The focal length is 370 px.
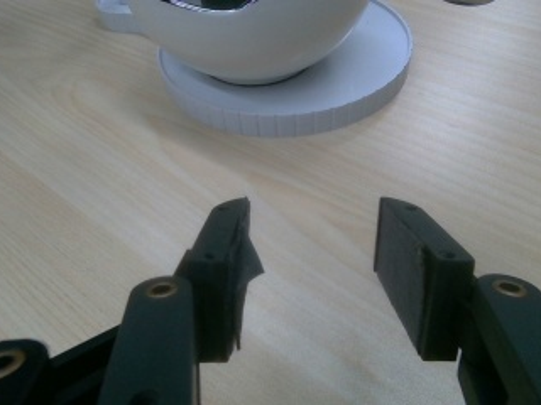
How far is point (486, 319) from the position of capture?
0.062 m

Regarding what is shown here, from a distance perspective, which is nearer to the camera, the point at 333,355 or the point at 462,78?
the point at 333,355

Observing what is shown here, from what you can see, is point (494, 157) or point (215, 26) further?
point (494, 157)

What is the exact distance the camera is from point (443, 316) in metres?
0.073

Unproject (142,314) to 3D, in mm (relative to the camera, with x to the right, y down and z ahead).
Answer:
(-22, 19, 63)

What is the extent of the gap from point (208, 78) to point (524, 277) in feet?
0.633

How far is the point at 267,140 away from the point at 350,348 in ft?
0.391

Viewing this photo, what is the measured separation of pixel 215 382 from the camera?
0.134 m

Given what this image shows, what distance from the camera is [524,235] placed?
0.533 feet

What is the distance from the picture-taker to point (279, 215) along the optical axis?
0.177 meters

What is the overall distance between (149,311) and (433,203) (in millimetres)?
152

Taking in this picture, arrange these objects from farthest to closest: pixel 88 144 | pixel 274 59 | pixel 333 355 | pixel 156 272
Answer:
pixel 88 144 → pixel 274 59 → pixel 156 272 → pixel 333 355

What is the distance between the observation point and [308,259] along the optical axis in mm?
162

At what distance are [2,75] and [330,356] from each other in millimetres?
291

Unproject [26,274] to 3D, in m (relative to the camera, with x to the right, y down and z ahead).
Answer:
(-0.109, 0.032, 0.166)

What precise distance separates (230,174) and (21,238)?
10.5 centimetres

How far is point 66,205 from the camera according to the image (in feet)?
0.621

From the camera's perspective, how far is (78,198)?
0.630ft

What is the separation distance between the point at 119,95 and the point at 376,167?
171 mm

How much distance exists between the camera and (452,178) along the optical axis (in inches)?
7.29

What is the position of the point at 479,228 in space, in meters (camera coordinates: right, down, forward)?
(0.096, 0.012, 0.166)

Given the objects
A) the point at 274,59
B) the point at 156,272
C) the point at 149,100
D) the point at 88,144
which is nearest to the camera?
the point at 156,272
